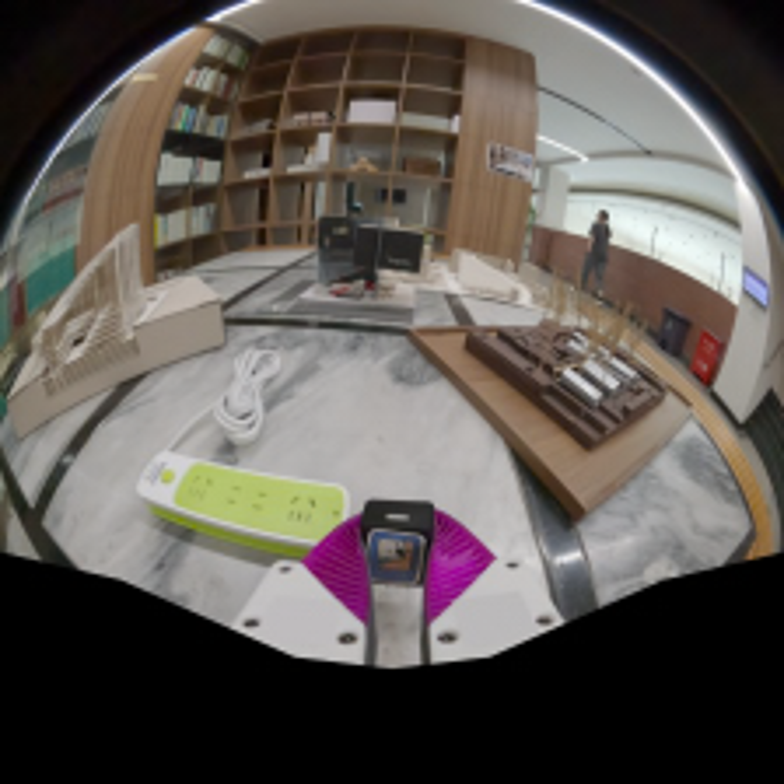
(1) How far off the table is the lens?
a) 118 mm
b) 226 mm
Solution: b
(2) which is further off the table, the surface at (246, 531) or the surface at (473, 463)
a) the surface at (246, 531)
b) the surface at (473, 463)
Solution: a
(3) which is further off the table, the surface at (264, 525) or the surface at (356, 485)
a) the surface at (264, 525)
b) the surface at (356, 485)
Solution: a
